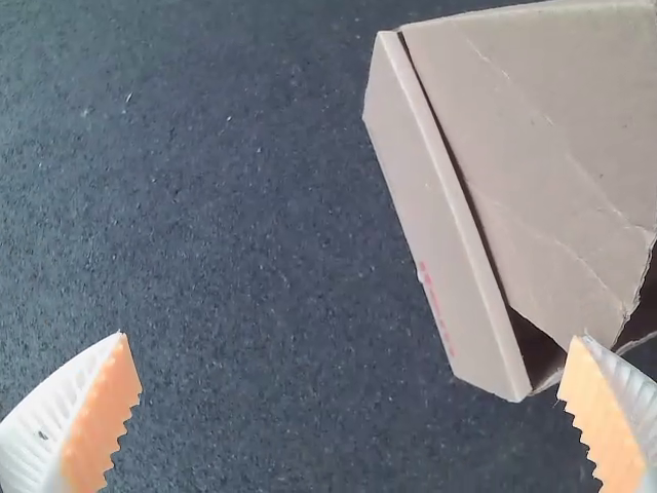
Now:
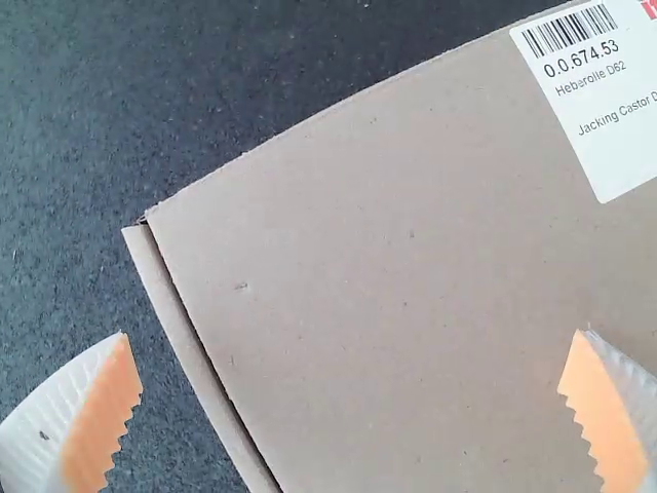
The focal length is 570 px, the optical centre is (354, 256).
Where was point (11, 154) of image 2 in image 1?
[141, 16]
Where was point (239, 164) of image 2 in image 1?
[466, 18]
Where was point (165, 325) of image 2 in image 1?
[407, 97]
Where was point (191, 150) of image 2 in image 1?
[330, 43]
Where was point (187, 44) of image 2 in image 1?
out of view
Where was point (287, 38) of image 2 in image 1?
out of view
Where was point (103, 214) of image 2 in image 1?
[238, 75]
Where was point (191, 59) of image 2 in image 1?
out of view
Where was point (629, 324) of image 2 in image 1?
out of view
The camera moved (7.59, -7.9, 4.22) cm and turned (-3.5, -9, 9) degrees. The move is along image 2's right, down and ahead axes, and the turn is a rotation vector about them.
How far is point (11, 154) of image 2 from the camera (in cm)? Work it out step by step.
Same point in image 1: (141, 16)
Lens distortion: too large to triangulate
Depth by eye ≈ 22.7 cm
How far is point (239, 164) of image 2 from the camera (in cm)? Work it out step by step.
Same point in image 1: (466, 18)
Lens distortion: too large to triangulate
Depth by eye ≈ 12.1 cm
